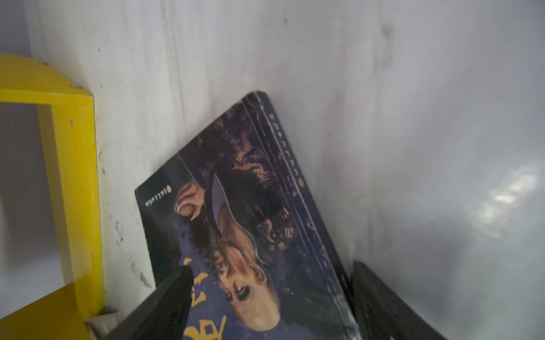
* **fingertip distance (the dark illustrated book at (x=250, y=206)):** 3 centimeters
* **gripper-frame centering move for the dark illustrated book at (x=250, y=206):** 1 centimeter to the left, 2 centimeters up
